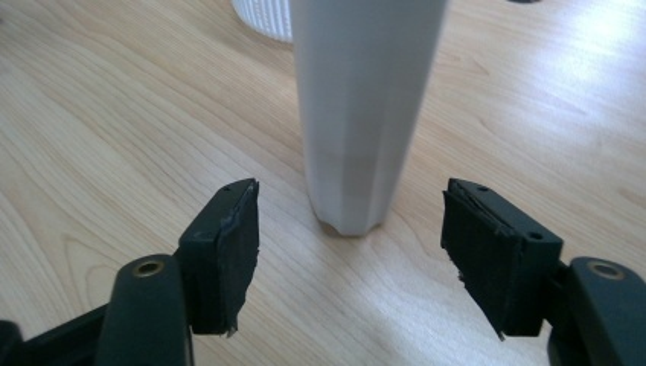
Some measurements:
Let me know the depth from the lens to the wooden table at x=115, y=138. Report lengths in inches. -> The wooden table at x=115, y=138 sits about 9.4 inches away.
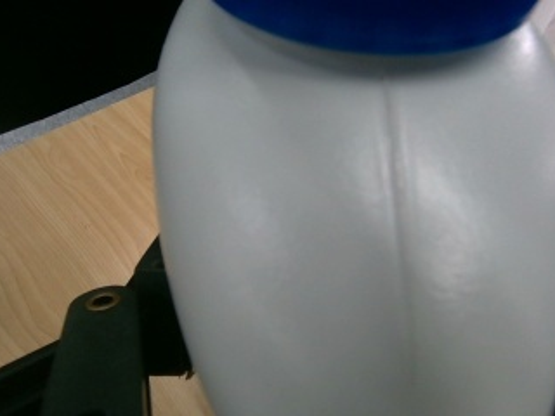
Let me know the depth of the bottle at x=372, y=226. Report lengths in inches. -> The bottle at x=372, y=226 sits about 2.3 inches away.
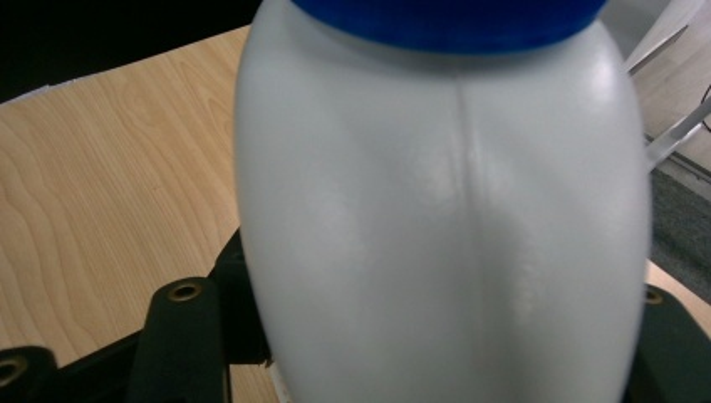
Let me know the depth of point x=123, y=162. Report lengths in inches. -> Point x=123, y=162 sits about 12.8 inches away.
